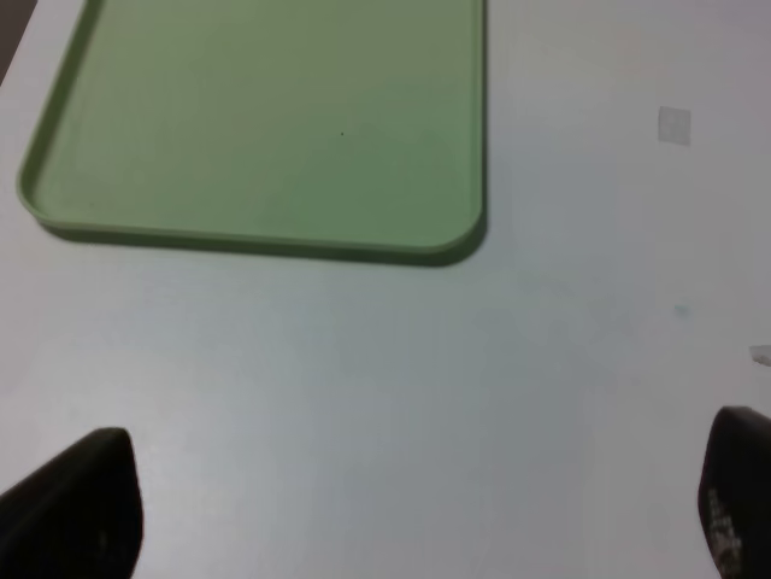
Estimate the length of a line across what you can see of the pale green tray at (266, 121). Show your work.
Actual size ≈ 27.2 cm
Edges: (34, 133), (486, 133)
Size in pixels = 486 - 34 = 452 px
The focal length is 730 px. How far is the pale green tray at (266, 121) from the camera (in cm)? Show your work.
Distance from the camera = focal length * actual size / size in pixels = 730 * 27.2 / 452 = 43.9 cm
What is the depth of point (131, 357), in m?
0.382
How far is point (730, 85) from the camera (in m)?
0.489
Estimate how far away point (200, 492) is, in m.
0.348
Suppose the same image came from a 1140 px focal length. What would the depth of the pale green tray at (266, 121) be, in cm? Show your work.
Distance from the camera = focal length * actual size / size in pixels = 1140 * 27.2 / 452 = 68.6 cm
